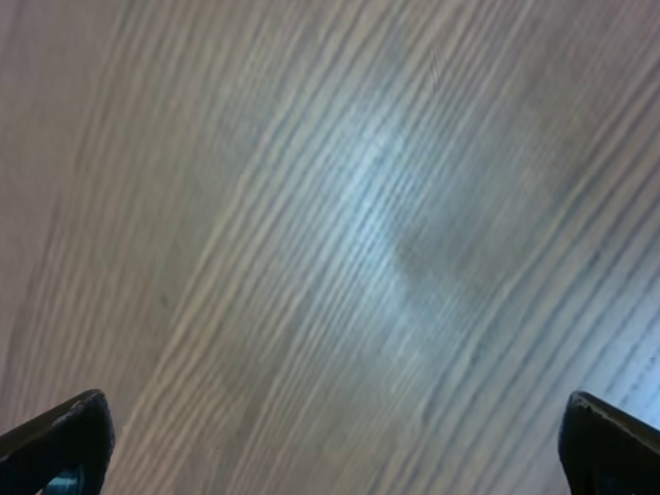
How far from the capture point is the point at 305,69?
0.266 meters

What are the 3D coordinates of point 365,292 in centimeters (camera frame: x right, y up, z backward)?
(2.1, -2.6, -27.0)

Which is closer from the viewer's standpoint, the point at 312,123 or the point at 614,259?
the point at 614,259

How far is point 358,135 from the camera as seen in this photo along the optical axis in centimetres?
26.1

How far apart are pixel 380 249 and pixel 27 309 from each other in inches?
10.84

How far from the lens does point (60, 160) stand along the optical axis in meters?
0.325

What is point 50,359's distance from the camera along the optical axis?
0.350 metres

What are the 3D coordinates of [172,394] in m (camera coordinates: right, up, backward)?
(-0.109, -0.101, -0.320)

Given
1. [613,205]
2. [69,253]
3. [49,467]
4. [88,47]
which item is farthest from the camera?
[69,253]

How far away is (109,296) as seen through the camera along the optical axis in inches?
12.86

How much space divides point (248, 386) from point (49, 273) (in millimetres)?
173

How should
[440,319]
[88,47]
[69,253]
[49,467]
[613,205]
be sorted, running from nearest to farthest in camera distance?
[49,467] → [613,205] → [440,319] → [88,47] → [69,253]

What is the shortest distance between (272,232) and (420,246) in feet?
0.292

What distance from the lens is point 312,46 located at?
0.263 metres

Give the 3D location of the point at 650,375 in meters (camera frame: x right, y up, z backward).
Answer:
(0.162, -0.065, -0.231)

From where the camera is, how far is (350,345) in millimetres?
277

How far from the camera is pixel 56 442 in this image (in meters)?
0.077

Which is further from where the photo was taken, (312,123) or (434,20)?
(312,123)

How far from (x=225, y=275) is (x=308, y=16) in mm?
162

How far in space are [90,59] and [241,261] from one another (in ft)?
0.558

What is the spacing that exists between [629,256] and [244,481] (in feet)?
0.886

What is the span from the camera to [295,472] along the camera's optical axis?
29.8 centimetres

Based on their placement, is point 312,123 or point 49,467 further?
point 312,123
